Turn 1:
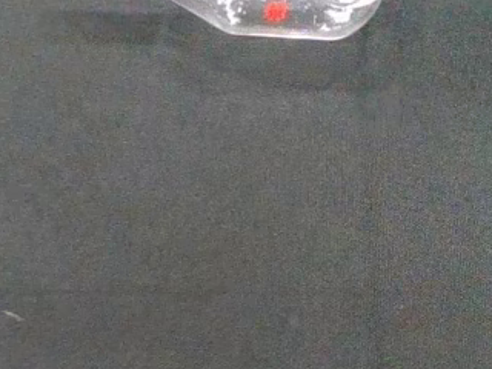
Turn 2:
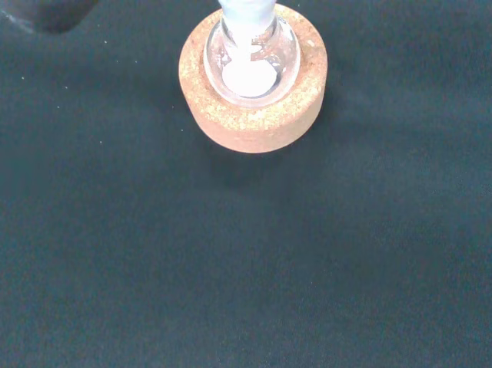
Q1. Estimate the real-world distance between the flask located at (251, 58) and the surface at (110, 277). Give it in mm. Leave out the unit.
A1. 135

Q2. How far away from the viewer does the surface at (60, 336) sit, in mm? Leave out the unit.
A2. 240

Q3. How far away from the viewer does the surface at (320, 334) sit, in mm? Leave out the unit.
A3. 231

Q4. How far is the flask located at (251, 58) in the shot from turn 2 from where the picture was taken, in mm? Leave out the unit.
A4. 233

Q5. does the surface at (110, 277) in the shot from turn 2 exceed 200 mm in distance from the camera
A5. Yes

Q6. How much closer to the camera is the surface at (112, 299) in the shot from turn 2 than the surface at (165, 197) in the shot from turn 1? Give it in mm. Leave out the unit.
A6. 38

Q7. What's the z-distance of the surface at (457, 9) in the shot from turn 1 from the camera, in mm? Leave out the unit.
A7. 325

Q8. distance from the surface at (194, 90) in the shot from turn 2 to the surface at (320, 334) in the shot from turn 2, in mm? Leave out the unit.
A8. 140

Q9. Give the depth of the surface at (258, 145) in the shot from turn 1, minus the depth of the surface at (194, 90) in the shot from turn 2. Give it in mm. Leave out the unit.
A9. 44

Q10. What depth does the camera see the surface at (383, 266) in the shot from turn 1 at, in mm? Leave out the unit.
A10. 270

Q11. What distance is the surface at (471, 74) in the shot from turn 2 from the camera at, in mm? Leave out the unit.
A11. 268

